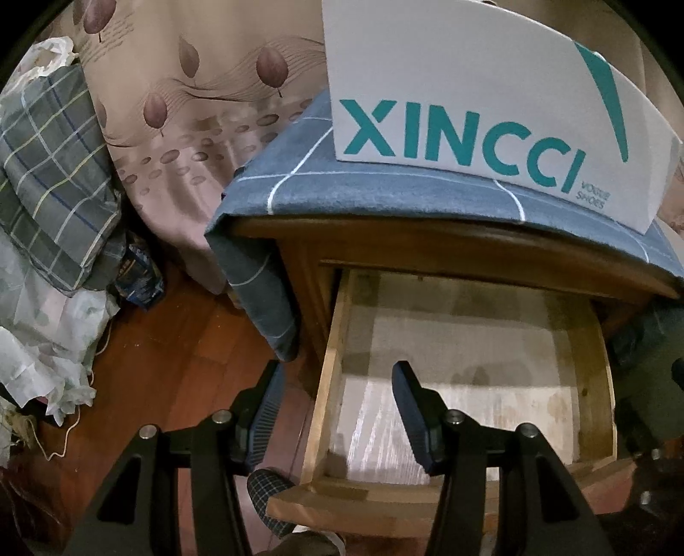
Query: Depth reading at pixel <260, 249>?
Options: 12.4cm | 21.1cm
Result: 21.1cm
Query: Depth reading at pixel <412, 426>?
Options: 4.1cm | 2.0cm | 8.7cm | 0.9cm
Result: 8.7cm
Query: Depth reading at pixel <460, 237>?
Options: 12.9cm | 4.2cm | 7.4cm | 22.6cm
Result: 12.9cm
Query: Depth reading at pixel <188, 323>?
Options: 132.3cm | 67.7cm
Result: 67.7cm
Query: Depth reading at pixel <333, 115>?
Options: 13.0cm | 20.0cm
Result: 13.0cm
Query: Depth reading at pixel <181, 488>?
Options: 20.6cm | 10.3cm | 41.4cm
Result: 41.4cm
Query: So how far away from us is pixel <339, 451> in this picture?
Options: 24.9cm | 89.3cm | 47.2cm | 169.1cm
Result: 24.9cm
